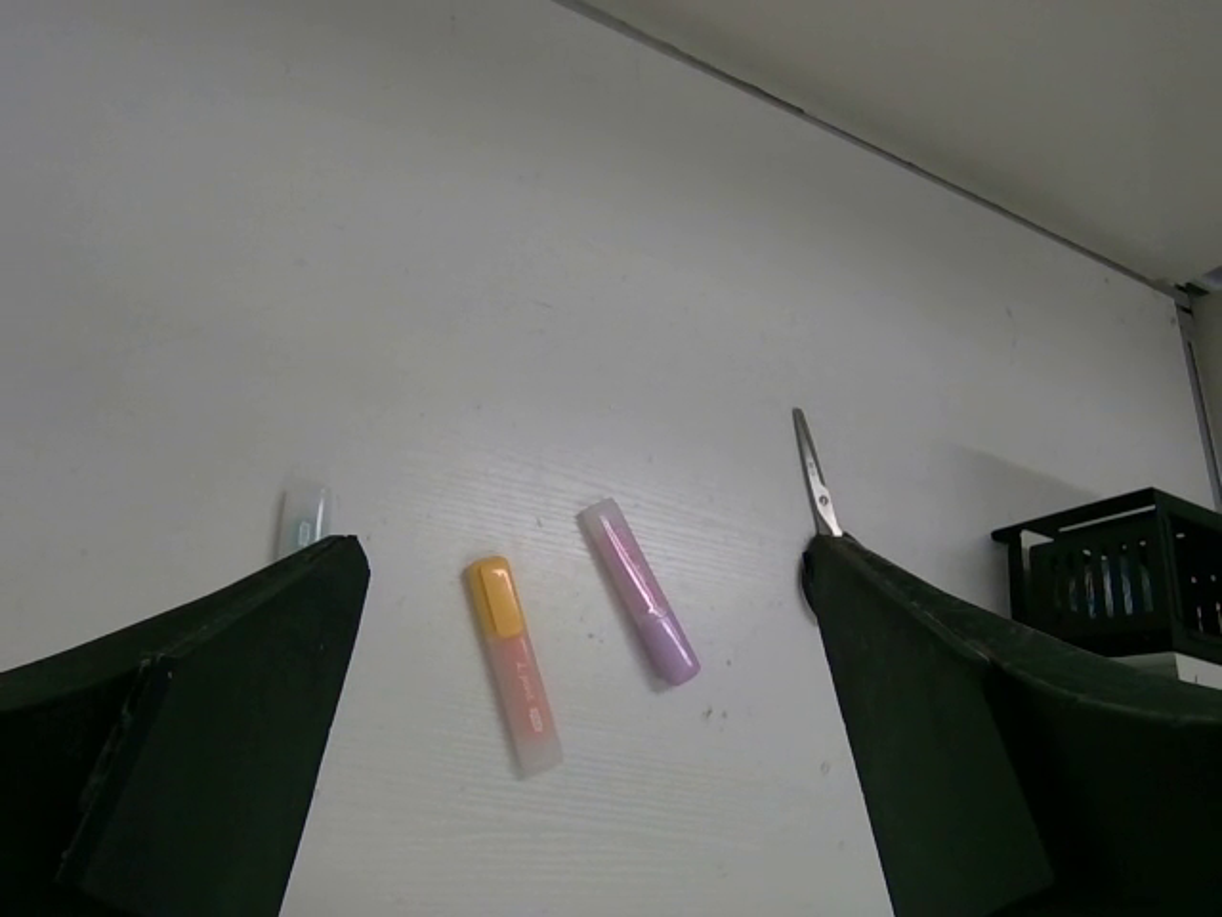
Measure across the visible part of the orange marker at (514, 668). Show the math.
Physical size ≈ 11.8 cm
Opposite edges: (483, 558), (543, 770)
Apparent size = sqrt((543 - 483)^2 + (770 - 558)^2) = 220 px
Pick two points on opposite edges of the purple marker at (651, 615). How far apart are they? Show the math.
Physical size ≈ 11.7 cm
Opposite edges: (594, 504), (685, 680)
Apparent size = sqrt((685 - 594)^2 + (680 - 504)^2) = 198 px
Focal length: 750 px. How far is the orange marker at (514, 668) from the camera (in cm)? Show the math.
Distance = focal length * physical size / apparent size = 750 * 11.8 / 220 = 40.2 cm
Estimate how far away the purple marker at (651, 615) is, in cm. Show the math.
Distance = focal length * physical size / apparent size = 750 * 11.7 / 198 = 44.3 cm
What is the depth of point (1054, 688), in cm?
7.3
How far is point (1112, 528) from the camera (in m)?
0.51
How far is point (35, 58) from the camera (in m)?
0.41
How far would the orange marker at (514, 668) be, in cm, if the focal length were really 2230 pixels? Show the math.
Distance = focal length * physical size / apparent size = 2230 * 11.8 / 220 = 119.6 cm
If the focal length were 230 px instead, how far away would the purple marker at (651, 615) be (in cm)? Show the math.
Distance = focal length * physical size / apparent size = 230 * 11.7 / 198 = 13.6 cm
